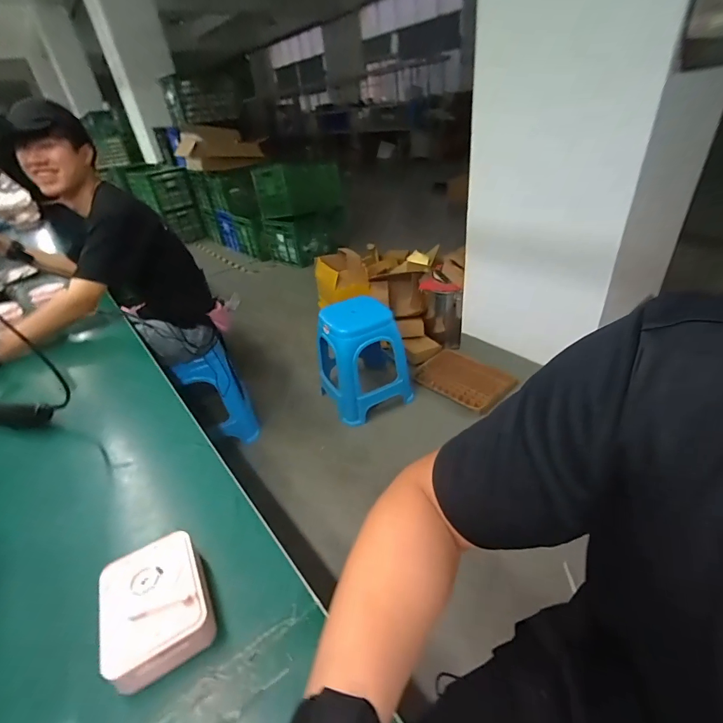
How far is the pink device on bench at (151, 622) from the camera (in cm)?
42.1
